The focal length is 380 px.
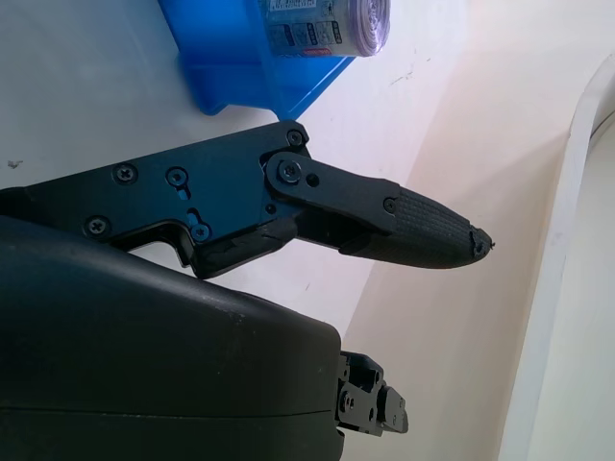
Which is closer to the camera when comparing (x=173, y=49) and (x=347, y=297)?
(x=173, y=49)

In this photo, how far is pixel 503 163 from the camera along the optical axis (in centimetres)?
79.3

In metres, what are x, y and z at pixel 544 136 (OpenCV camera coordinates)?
(0.479, -0.198, 0.783)

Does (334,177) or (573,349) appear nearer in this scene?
(334,177)

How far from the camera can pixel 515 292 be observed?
0.722 metres

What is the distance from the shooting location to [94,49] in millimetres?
192

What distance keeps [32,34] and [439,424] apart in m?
0.758

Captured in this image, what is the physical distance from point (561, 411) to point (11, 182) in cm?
77.4

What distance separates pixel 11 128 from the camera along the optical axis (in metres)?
0.168

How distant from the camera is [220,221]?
0.078 meters

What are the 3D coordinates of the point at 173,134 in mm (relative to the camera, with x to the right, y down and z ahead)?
(-91, -62, 241)

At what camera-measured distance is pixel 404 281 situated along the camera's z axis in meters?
0.769

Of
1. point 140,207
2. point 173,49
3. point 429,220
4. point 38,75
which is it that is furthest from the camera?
point 173,49

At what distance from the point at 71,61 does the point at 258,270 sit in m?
0.218

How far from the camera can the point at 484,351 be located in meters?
0.705

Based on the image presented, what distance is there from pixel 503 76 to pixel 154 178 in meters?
0.951

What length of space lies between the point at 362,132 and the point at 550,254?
14.98 inches

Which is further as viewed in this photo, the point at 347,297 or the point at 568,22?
the point at 568,22

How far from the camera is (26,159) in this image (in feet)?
0.575

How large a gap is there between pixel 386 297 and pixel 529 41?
26.08 inches

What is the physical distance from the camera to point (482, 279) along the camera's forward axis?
2.424 ft

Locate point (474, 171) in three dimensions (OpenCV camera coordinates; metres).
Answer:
(0.339, -0.129, 0.805)

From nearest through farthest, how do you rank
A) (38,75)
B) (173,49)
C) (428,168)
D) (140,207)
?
(140,207), (38,75), (173,49), (428,168)
